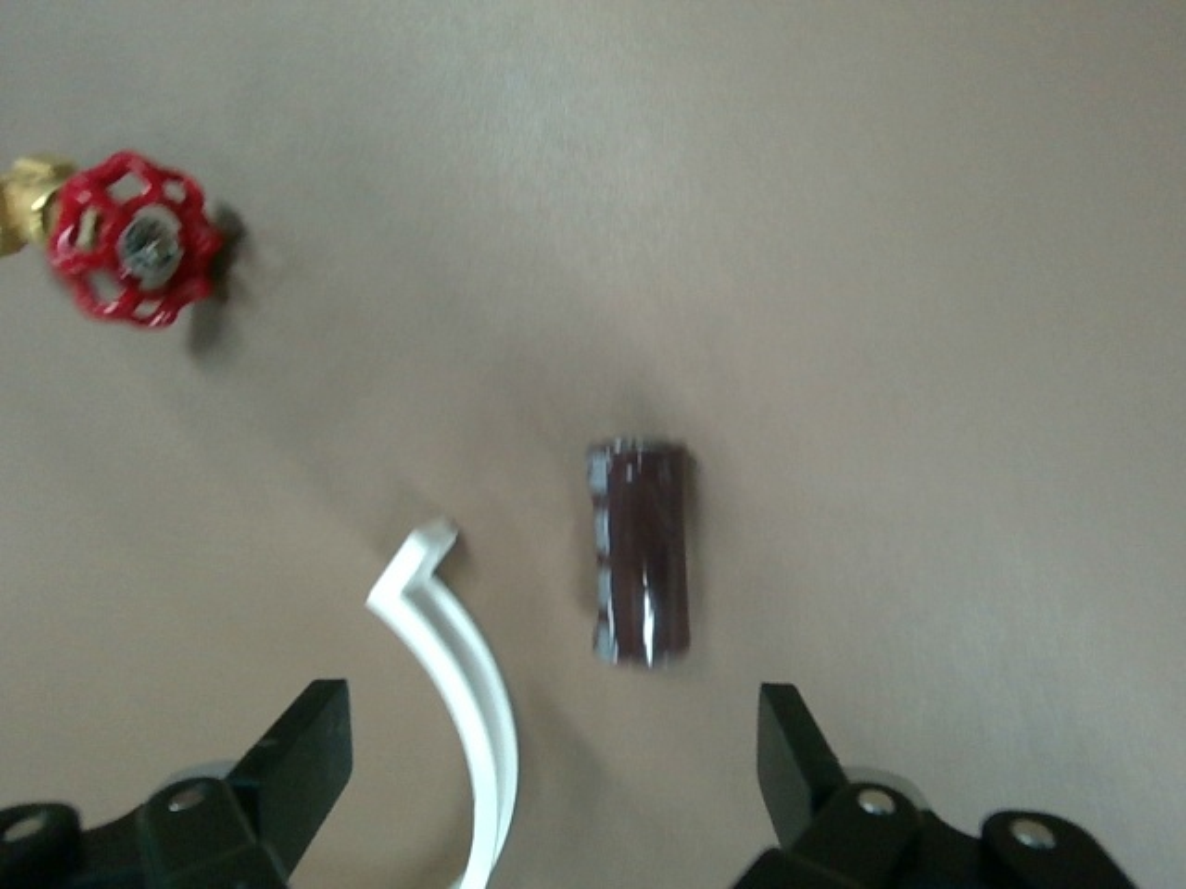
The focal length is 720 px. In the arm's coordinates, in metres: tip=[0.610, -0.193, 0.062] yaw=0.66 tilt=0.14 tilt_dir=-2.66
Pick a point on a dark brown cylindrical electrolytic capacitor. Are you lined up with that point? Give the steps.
Dark brown cylindrical electrolytic capacitor: pixel (636, 473)
Where the gripper would land: (596, 632)
Gap right in the image ~ 0.017 m
Gap up in the image ~ 0.054 m
Image right, in the arm's axes = (cos(yaw), sin(yaw)) = (cos(0.66), sin(0.66)) = (0.790, 0.613)
Image up, in the arm's axes = (-sin(yaw), cos(yaw)) = (-0.613, 0.790)
Move = gap right * image right + gap up * image up = 0.017 * (0.790, 0.613) + 0.054 * (-0.613, 0.790) = (-0.020, 0.053) m
Goal = tip + move = (0.610, -0.193) + (-0.020, 0.053) = (0.590, -0.140) m
Length of the move = sqrt((-0.020)**2 + 0.053**2) = 0.057 m
Lined up (within 0.02 m)? 0.057 >= 0.02, so no
